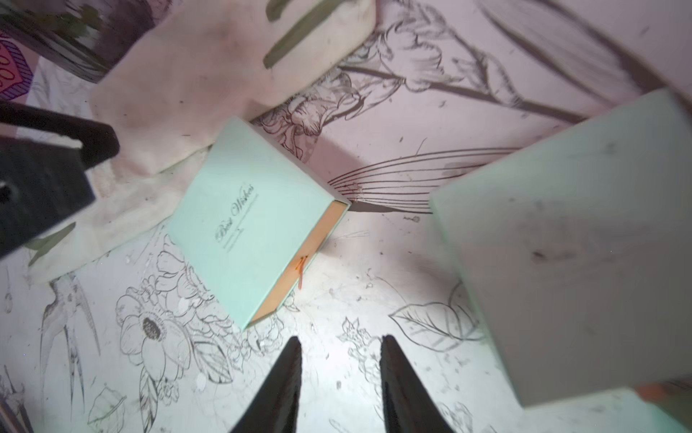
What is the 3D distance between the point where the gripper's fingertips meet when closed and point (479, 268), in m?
0.068

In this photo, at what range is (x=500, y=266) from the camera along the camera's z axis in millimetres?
105

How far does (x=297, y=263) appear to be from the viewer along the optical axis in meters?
0.150

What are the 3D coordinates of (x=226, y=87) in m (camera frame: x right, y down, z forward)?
(-0.090, -0.093, 0.195)

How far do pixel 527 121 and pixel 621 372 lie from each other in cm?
11.3

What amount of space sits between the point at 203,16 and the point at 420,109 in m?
0.191

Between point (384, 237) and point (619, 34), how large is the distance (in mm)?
159

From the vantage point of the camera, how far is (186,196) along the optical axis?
0.541 feet

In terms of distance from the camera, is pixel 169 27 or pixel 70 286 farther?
pixel 70 286

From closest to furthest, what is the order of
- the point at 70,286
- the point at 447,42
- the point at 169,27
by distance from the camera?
the point at 447,42 < the point at 169,27 < the point at 70,286

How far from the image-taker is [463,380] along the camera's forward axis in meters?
0.137

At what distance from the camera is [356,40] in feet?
0.537

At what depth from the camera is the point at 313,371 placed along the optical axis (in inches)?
6.48

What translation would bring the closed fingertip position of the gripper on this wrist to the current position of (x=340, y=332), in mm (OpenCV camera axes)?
(0, 24, 66)

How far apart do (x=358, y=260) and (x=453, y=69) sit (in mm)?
127

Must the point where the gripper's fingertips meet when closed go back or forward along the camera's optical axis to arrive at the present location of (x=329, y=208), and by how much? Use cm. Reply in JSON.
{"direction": "forward", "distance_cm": 3.9}

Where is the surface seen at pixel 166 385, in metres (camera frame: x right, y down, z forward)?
(-0.145, 0.136, 0.204)

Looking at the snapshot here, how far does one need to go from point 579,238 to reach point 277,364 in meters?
0.123

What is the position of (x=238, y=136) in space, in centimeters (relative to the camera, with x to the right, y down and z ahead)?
(-6.4, -4.4, 15.4)

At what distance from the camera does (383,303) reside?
154 mm

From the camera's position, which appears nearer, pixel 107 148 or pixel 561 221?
pixel 561 221

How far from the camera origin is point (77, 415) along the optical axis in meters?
0.236

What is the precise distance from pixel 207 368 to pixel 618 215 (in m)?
0.261

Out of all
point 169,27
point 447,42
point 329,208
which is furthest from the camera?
point 169,27

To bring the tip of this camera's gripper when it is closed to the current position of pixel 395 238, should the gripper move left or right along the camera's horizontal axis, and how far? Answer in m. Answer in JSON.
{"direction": "right", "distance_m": 0.035}

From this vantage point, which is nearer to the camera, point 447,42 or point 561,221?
point 561,221

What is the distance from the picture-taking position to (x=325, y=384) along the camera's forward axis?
0.529 ft
